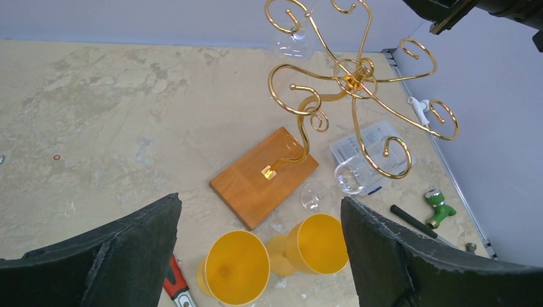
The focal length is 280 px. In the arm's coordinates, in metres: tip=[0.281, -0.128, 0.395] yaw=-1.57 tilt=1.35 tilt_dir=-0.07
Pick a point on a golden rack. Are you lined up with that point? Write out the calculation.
Golden rack: pixel (351, 80)
Where the gripper would land if lowered vertically: (210, 258)
Error right in the image ≈ 0.118 m
Error up in the image ≈ 0.174 m
Image right, in the arm's axes = (cos(yaw), sin(yaw)) = (cos(-1.57), sin(-1.57)) = (0.001, -1.000)
Image up, in the arm's axes = (-sin(yaw), cos(yaw)) = (1.000, 0.001)
Move = error right × image right + error up × image up = 0.118 × (0.001, -1.000) + 0.174 × (1.000, 0.001) = (0.174, -0.118) m
Target = tip + move = (0.281, -0.128) + (0.174, -0.118) = (0.455, -0.246) m
Length of the move = √(0.174² + (-0.118)²) = 0.210 m
Lined up (within 0.02 m)? 0.210 ≥ 0.02, so no
